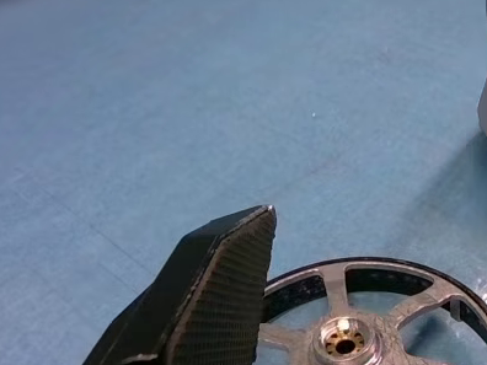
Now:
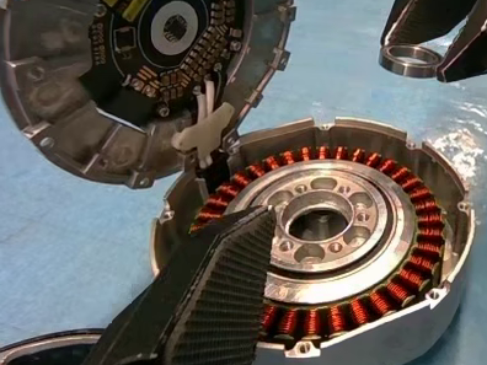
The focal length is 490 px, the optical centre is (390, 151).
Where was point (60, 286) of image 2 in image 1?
[357, 219]
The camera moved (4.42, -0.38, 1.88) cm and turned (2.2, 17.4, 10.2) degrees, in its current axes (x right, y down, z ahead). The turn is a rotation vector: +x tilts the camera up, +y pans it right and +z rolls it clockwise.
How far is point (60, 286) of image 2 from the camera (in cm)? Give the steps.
Match in image 1: (357, 219)
Lens distortion: too large to triangulate
Depth ≈ 15.4 cm
